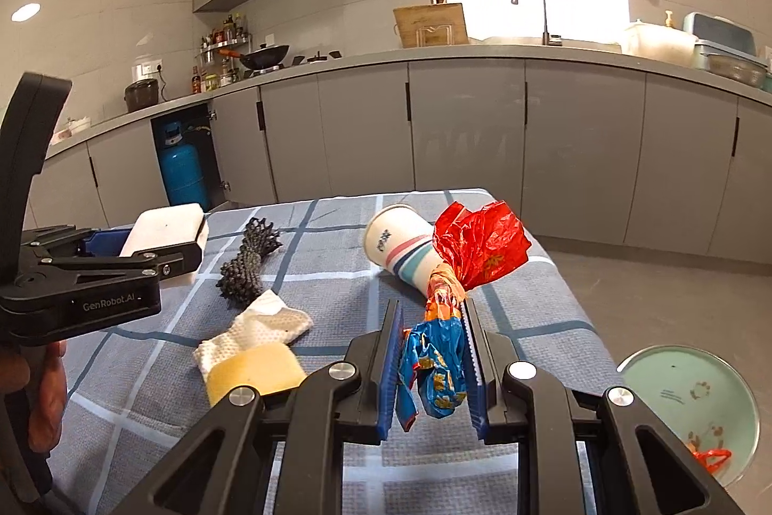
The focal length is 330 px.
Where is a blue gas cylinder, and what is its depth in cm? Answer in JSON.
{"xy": [179, 158], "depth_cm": 146.2}
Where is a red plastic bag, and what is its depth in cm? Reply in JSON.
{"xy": [484, 244], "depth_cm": 19.0}
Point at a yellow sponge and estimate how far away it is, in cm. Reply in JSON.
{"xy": [267, 367], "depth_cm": 18.3}
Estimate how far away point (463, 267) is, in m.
0.18
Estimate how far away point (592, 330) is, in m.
0.24
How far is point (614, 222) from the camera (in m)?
1.09
